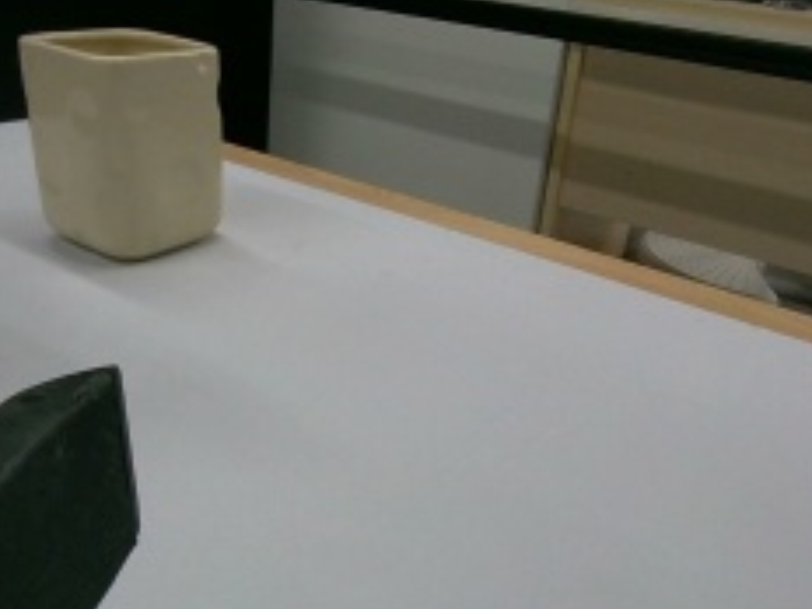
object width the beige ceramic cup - 9.3 centimeters.
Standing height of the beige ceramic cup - 10.8 centimeters.
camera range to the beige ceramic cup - 37.2 centimeters.
